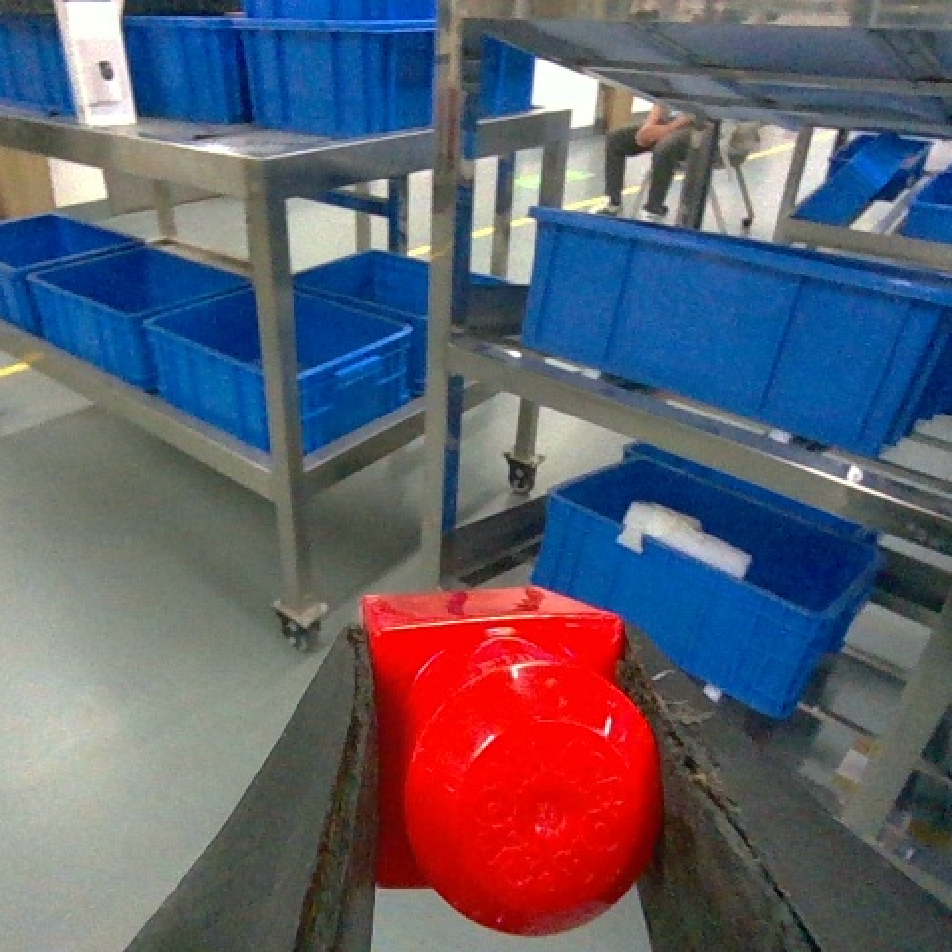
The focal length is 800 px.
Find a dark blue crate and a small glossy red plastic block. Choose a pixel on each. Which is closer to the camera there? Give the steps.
Dark blue crate: at (225, 377), depth ≈ 140.4 cm
Small glossy red plastic block: at (520, 762), depth ≈ 7.2 cm
Compare the depths: 7.2 < 140.4
Answer: small glossy red plastic block
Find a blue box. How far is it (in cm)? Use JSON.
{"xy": [754, 635], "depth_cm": 106.4}
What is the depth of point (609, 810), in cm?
7.4
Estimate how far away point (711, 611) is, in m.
1.10
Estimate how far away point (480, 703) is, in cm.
7.6
